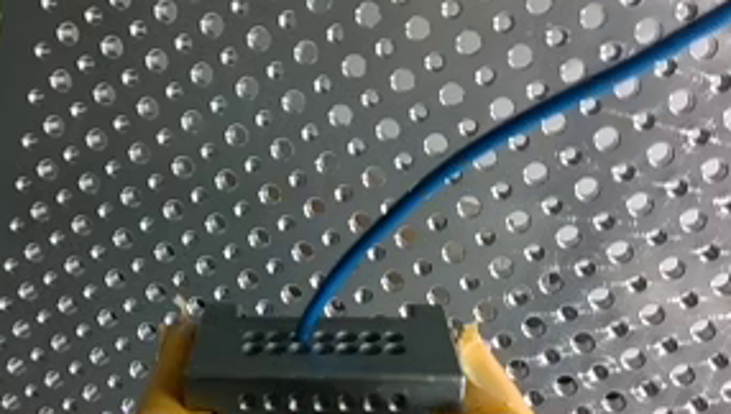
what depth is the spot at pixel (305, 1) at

approx. 0.304 m

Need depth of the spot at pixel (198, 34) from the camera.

approx. 0.312 m

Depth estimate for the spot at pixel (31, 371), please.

approx. 0.359 m

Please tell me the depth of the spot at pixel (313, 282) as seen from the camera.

approx. 0.331 m

